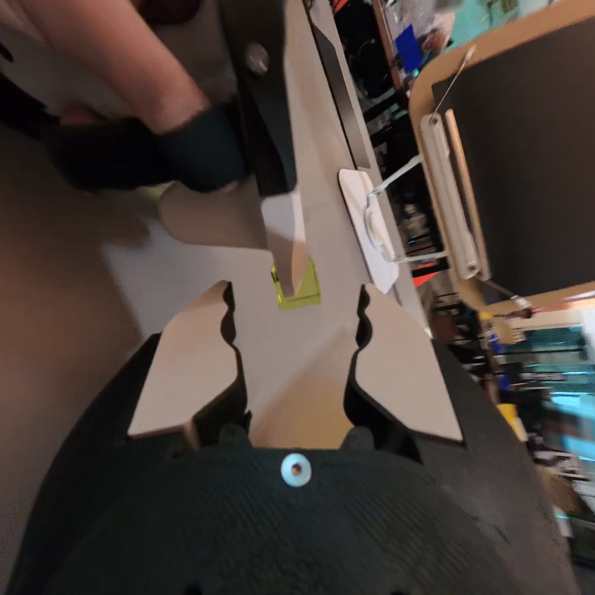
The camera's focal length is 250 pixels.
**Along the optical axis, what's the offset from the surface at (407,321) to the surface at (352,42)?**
It's 1.434 m deeper.

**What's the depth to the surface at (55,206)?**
Around 0.120 m.

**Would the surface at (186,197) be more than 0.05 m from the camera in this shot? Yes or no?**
yes

